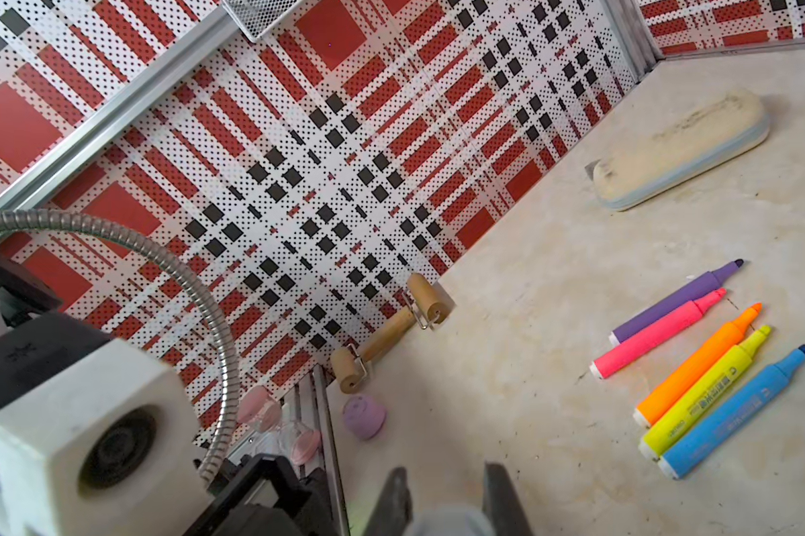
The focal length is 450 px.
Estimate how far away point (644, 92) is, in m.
0.683
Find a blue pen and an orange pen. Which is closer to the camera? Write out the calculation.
Blue pen: at (714, 429), depth ≈ 29.5 cm
Orange pen: at (728, 337), depth ≈ 33.2 cm
Compare the depths: 29.5 < 33.2
Closer to the camera: blue pen
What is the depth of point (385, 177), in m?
0.693
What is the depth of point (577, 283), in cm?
48.7
